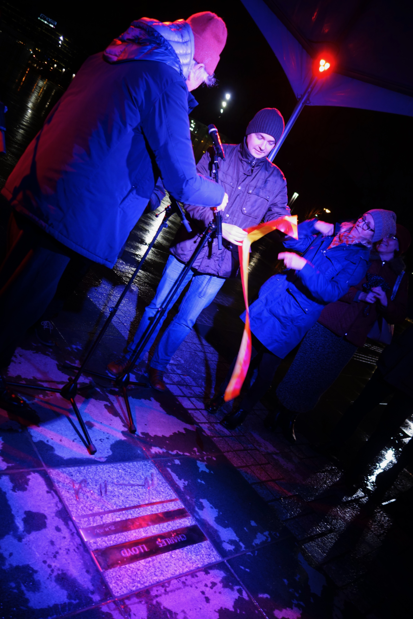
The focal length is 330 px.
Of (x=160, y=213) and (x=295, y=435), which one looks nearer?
(x=160, y=213)

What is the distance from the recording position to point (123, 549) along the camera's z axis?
1711mm

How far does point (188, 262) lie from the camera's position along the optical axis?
2695 mm

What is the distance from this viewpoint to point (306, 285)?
2926 millimetres

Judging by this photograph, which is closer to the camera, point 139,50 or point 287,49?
point 139,50

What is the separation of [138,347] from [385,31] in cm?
481

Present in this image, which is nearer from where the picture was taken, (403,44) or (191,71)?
(191,71)

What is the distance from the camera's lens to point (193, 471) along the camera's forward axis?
8.29 feet

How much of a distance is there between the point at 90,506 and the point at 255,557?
114 centimetres

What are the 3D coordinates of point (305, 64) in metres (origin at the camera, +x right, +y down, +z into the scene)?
(1.41, -3.50, 4.68)

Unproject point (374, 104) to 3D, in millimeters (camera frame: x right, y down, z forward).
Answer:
(2491, -3031, 4836)

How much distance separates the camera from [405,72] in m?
4.28

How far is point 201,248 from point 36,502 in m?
1.86

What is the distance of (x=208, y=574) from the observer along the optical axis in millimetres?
1831

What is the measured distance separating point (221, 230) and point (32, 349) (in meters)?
1.86

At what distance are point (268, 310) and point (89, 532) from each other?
239cm

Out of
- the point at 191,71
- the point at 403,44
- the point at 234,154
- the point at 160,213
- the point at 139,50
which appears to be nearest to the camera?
the point at 139,50

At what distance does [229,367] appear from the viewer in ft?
13.2

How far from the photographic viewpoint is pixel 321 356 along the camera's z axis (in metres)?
3.83

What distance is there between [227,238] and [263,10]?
385 cm

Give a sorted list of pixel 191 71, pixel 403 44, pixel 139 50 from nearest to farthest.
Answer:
1. pixel 139 50
2. pixel 191 71
3. pixel 403 44

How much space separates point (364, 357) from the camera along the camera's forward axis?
11.5 meters

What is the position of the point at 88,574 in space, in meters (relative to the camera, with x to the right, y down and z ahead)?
(-0.55, 1.22, 1.51)
